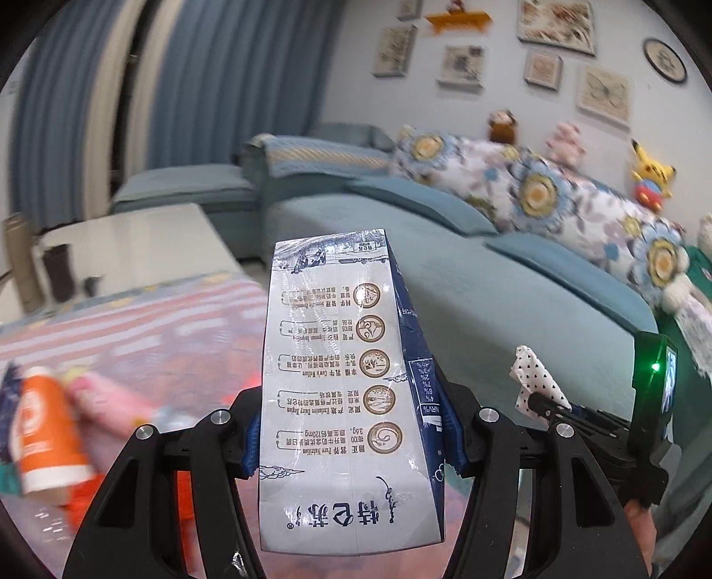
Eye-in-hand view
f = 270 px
Input: How far into the scene is point [289, 436], counting from the camera in cm? Digits only.
Output: 8.3
Input: Judge whether point [328, 97] lies more than 80 centimetres away from the camera.
Output: Yep
Input: I'd like to know the distance between point [466, 91] and point [213, 315]. Measure in cm. Digits only.
Output: 163.3
Input: How far is point [465, 438] from where the picture was taken in cm? Digits only.
Output: 7.1
Input: Please compute the straight-line distance between point [289, 436] and point [198, 239]. Measure in cm. Digits only.
Output: 65.9
Input: Which of these is closer to the viewer: point [429, 183] or point [198, 239]?
Output: point [198, 239]
Input: Which is the more faraway one, point [466, 91] or point [213, 315]?
Output: point [466, 91]
